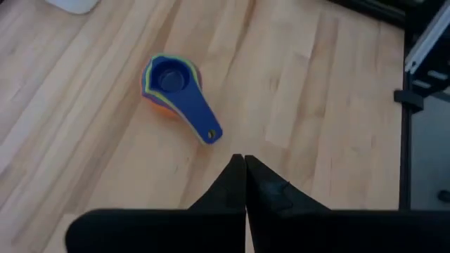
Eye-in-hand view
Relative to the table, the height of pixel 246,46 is 0.000 metres.
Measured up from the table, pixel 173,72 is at 0.060 metres.
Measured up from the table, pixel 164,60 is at 0.072 metres.
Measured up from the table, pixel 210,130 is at 0.060 metres.
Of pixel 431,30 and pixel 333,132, pixel 431,30 is higher.
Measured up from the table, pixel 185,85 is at 0.065 metres.
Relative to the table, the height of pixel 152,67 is 0.069 metres.
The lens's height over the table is 0.340 metres.
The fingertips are 0.233 metres off the table.
